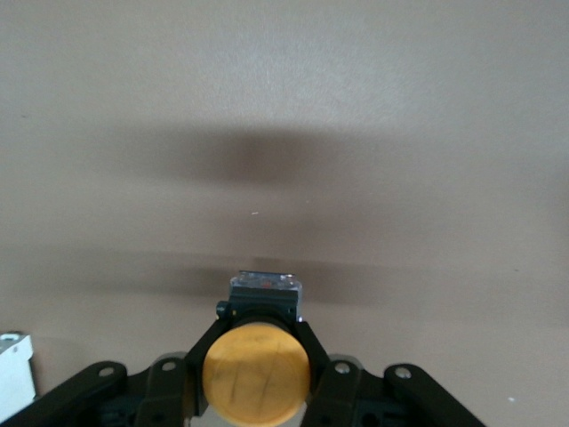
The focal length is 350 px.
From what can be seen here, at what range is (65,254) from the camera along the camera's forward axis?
0.221 meters

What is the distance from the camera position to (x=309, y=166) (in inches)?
8.23

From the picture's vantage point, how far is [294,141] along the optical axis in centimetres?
20.5

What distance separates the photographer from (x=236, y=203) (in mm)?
214

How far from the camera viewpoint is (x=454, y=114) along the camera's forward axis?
0.202 metres

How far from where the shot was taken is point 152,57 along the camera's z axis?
0.192 metres

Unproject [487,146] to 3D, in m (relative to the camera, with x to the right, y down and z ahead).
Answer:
(0.122, -0.042, 0.207)

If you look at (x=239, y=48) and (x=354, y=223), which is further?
(x=354, y=223)

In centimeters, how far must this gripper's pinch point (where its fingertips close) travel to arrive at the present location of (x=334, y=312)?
8.4

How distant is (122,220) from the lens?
0.216m

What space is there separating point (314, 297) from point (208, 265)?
7.3 centimetres

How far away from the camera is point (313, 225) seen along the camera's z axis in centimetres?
21.9

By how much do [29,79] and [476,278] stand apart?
30.2cm

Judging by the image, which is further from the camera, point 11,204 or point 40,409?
point 11,204

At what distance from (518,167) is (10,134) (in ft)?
1.011

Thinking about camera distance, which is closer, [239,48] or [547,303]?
[239,48]

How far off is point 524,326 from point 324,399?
21.5cm

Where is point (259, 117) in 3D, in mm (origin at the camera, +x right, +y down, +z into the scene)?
(-16, -57, 201)

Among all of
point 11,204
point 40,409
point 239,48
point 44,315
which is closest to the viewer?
point 40,409

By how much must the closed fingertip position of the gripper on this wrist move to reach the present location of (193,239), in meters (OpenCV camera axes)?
(-0.049, -0.044, 0.056)

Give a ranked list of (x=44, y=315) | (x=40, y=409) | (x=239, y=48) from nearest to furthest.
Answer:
1. (x=40, y=409)
2. (x=239, y=48)
3. (x=44, y=315)

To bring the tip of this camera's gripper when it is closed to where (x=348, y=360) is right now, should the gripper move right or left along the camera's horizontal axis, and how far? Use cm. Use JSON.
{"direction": "right", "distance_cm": 3.3}

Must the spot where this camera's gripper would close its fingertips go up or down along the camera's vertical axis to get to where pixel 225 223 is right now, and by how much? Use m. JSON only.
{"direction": "up", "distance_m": 0.054}

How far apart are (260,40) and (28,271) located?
0.684 ft

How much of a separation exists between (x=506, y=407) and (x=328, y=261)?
7.23 inches

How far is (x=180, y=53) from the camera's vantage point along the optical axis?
0.629 feet

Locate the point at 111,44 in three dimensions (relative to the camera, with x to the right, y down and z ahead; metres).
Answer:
(-0.098, -0.095, 0.190)
